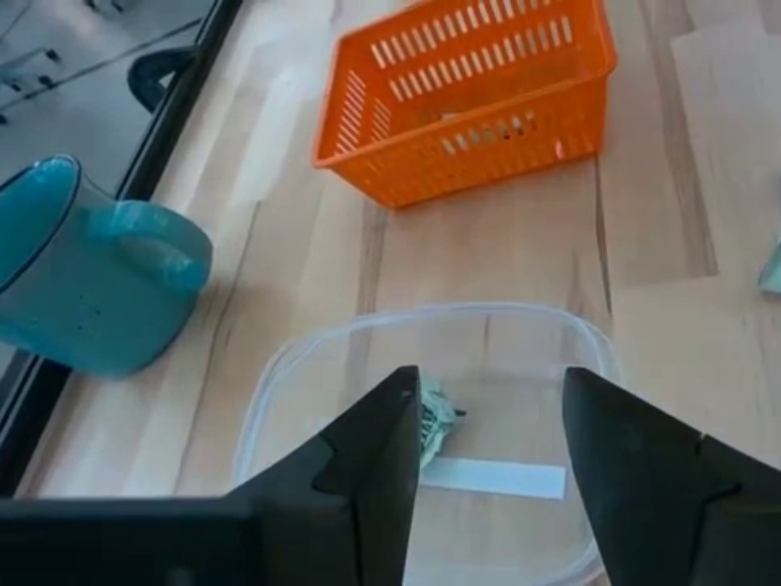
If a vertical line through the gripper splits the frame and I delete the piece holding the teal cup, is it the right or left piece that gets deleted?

left

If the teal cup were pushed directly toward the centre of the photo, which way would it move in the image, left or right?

right

